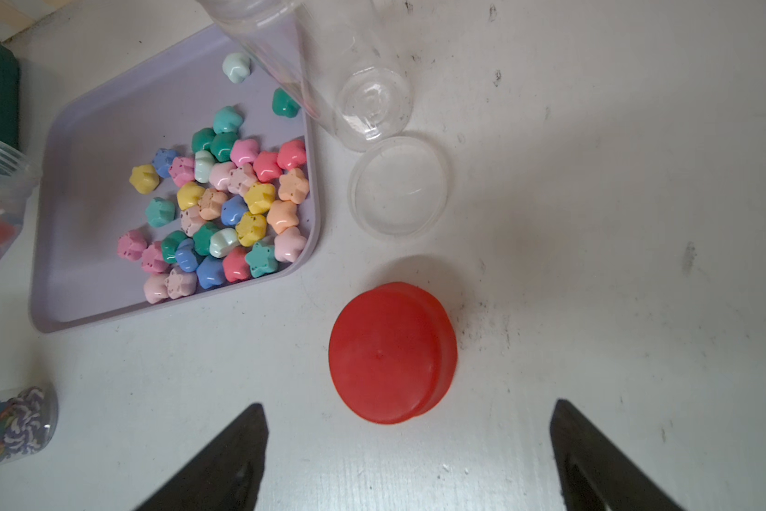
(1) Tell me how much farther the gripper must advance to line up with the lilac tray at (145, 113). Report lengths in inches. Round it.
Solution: Measured along the approach axis, the fingertips are short of the lilac tray at (145, 113) by 10 inches.
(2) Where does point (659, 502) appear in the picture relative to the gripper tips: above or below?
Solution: Point (659, 502) appears below the gripper tips in the picture.
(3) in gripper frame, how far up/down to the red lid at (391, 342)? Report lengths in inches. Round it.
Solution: The gripper's vertical error to the red lid at (391, 342), expressed in its own frame, is 1 inch down.
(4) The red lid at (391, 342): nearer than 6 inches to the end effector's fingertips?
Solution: Yes
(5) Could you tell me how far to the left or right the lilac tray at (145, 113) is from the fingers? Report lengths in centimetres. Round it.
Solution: In the left-right direction, the lilac tray at (145, 113) is displaced from the claw by 25 centimetres left.
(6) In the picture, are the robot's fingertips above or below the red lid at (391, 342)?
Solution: In the picture, the robot's fingertips are below the red lid at (391, 342).
